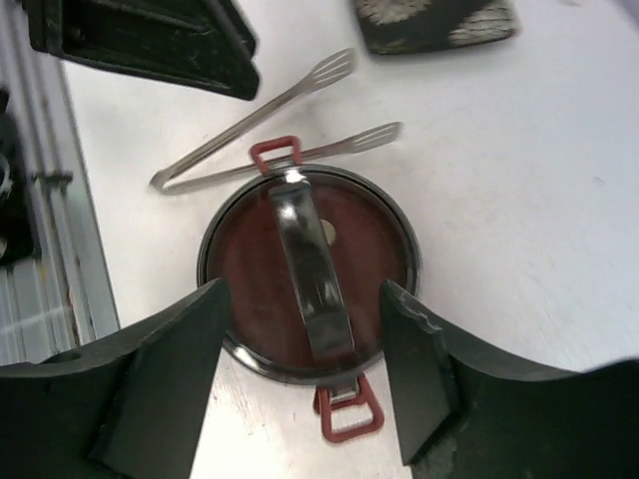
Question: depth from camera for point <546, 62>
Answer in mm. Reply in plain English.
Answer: The camera sees point <546, 62> at a depth of 482 mm.

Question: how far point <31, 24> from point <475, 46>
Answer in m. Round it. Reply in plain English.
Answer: The Euclidean distance from point <31, 24> to point <475, 46> measures 0.49 m.

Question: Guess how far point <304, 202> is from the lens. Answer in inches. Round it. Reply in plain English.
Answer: Point <304, 202> is at a depth of 9 in.

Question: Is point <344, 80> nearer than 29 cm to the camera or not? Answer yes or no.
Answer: no

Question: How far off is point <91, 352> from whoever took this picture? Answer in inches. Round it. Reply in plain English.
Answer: The z-distance from the camera to point <91, 352> is 3 in.

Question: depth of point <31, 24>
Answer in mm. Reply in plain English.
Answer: From the lens, point <31, 24> is about 139 mm away.

